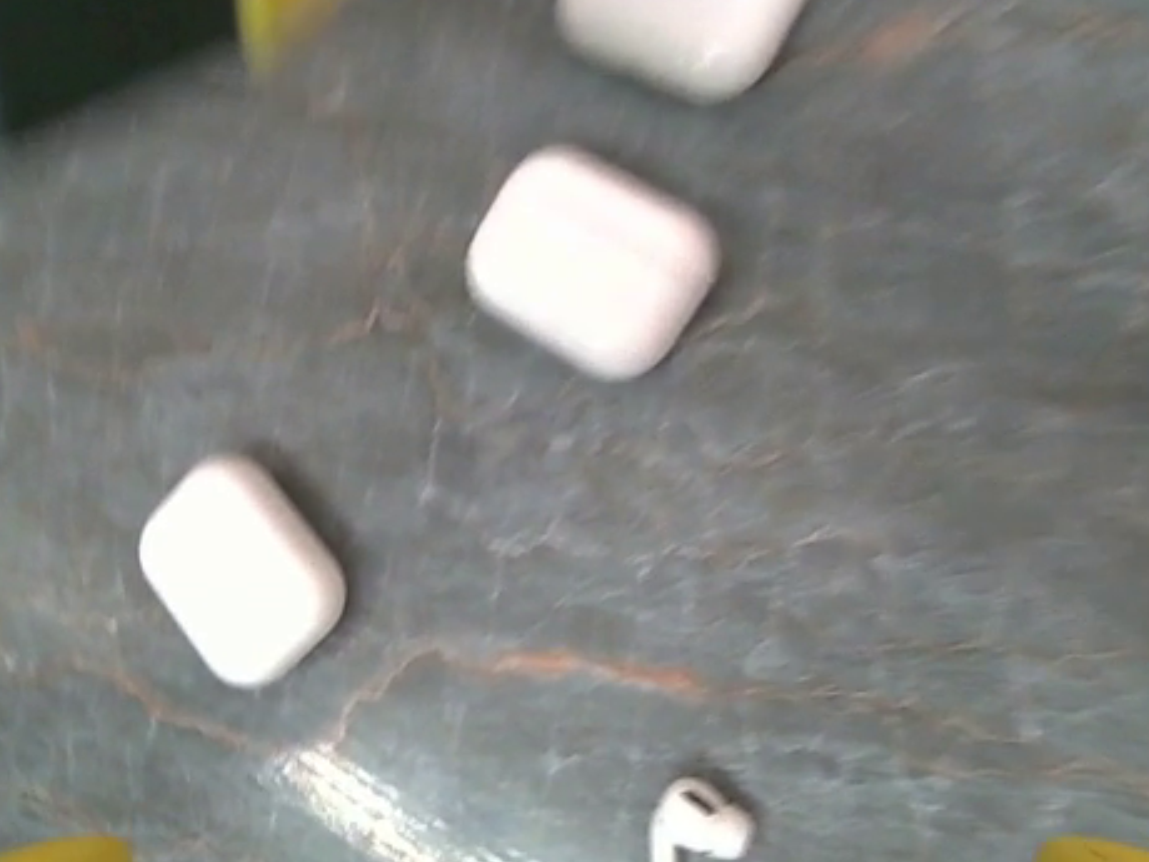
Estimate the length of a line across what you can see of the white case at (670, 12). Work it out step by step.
Actual size ≈ 6.1 cm
Endpoints: (558, 12), (798, 12)
Apparent size = 798 - 558 = 240 px
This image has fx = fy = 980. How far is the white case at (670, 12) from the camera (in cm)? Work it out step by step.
Depth = focal length * actual size / apparent size = 980 * 6.1 / 240 = 24.9 cm
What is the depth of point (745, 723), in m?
0.23
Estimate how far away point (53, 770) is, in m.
0.29
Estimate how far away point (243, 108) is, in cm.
29.4
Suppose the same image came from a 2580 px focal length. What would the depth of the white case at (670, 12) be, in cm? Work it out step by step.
Depth = focal length * actual size / apparent size = 2580 * 6.1 / 240 = 65.6 cm
